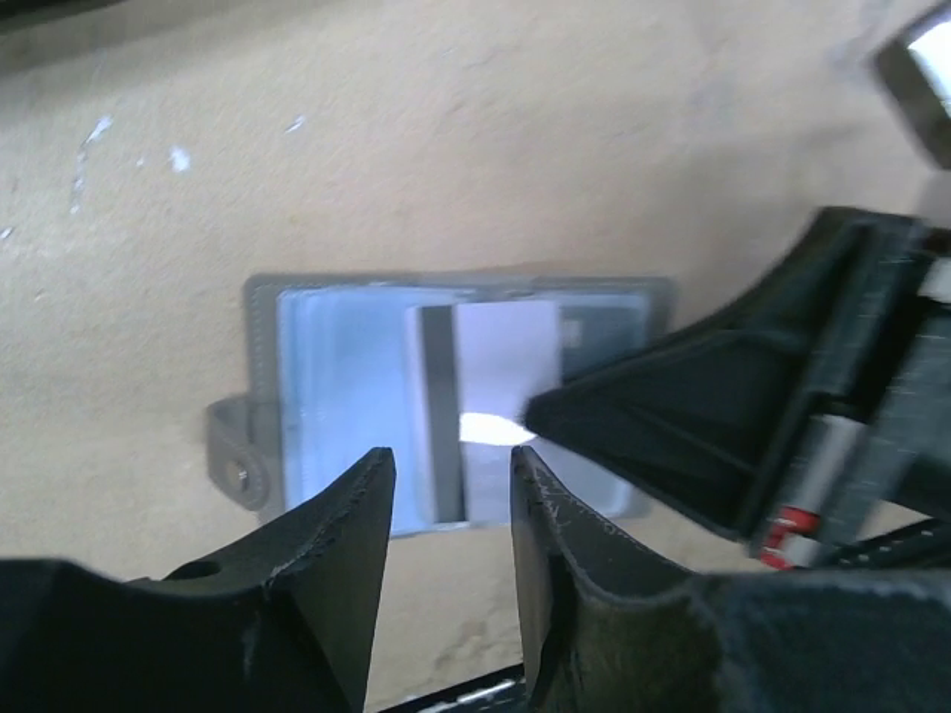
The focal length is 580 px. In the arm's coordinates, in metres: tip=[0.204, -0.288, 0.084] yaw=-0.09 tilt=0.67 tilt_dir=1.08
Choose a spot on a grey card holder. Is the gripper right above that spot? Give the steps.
Grey card holder: pixel (421, 367)
Going straight down, the gripper lands at: (404, 391)
Gap right in the picture ≈ 0.006 m
Gap up in the picture ≈ 0.008 m
Picture right, in the arm's axes = (cos(yaw), sin(yaw)) = (cos(-0.09), sin(-0.09)) = (0.996, -0.090)
Picture up, in the arm's axes = (-sin(yaw), cos(yaw)) = (0.090, 0.996)
Move = gap right × picture right + gap up × picture up = 0.006 × (0.996, -0.090) + 0.008 × (0.090, 0.996) = (0.007, 0.007) m
Goal = tip + move = (0.204, -0.288) + (0.007, 0.007) = (0.211, -0.281) m
Distance to move = √(0.007² + 0.007²) = 0.010 m
Lined up (within 0.02 m)? 0.010 < 0.02, so yes
